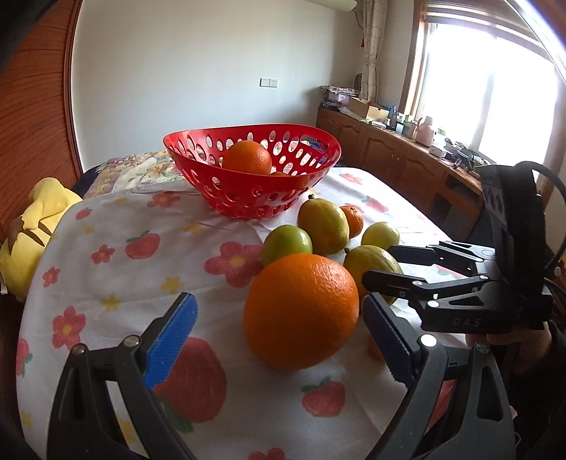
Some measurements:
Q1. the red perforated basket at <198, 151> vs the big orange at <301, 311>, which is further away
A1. The red perforated basket is the farther one.

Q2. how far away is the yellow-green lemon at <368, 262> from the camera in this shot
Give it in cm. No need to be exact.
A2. 18 cm.

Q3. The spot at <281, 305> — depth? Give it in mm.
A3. 118 mm, roughly.

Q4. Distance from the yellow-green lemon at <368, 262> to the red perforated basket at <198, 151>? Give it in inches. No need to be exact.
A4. Straight line: 12 in.

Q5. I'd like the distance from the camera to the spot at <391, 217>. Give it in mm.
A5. About 344 mm.

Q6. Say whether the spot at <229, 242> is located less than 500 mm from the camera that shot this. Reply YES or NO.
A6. YES

